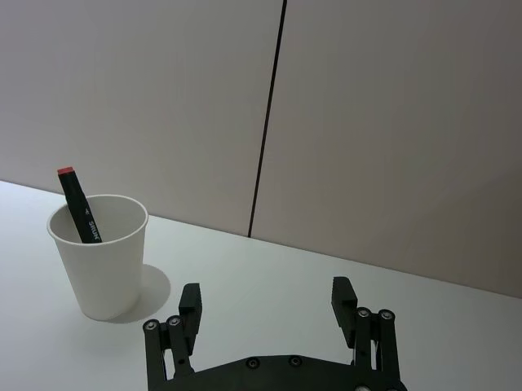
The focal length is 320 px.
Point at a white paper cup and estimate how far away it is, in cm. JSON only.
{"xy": [102, 261], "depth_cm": 28.9}
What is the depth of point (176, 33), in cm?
38.8
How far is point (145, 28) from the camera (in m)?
0.392
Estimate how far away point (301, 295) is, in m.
0.423
